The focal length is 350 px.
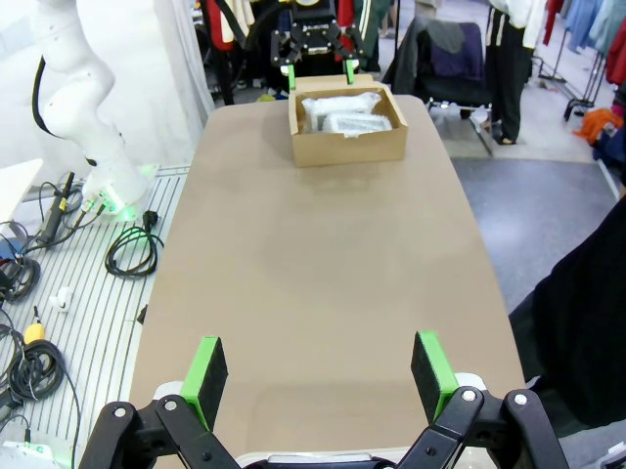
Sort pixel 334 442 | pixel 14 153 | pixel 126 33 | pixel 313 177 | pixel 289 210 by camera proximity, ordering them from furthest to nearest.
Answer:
1. pixel 14 153
2. pixel 126 33
3. pixel 313 177
4. pixel 289 210
5. pixel 334 442

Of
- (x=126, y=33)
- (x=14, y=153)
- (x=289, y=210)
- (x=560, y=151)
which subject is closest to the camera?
(x=289, y=210)

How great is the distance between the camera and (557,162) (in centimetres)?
208.9

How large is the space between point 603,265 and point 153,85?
6.681 ft

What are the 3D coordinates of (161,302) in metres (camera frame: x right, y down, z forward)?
(-0.259, 0.103, 0.567)

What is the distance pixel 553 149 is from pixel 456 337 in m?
2.462

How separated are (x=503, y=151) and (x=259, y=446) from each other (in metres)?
2.407

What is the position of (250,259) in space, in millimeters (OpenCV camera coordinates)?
(-109, 30, 613)

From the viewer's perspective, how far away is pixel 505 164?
208.7 centimetres

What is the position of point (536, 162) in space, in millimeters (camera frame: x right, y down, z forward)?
(1541, -549, 2092)

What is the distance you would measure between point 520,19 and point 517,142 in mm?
971

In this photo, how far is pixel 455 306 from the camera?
0.528m

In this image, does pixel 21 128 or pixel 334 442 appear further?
pixel 21 128

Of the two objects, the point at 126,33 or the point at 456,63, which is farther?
the point at 456,63

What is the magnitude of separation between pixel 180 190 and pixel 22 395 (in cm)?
68.5

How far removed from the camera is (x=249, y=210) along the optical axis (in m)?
0.687

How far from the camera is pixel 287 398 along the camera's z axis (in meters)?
0.458

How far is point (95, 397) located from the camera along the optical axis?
582 mm

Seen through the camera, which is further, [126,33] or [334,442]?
[126,33]

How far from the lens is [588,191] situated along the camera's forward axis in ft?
6.247

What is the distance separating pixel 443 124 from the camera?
2.389 metres

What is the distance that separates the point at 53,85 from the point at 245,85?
1.622 m

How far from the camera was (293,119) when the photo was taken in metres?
0.724
